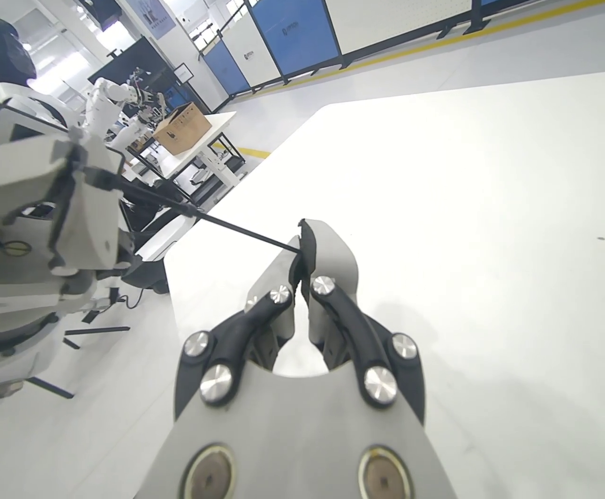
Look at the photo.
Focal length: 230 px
**Please determine whether pixel (469, 237) is closer to the camera than pixel (493, 381).**
no

**How far off is pixel (277, 99) from pixel (469, 237)?**
about 335.1 centimeters

**Depth to pixel (194, 256), please.**
about 43.3 centimeters

**Any idea how far pixel (517, 58) is from pixel (353, 160)?**
about 177.4 centimeters

**Tell me how far into the scene pixel (517, 58) sits, measured from the camera.**
about 127.6 centimeters

**Need to know if pixel (277, 99) is further from the camera than pixel (353, 160).**
yes

**what depth is pixel (369, 232) at**
about 26.8 centimeters

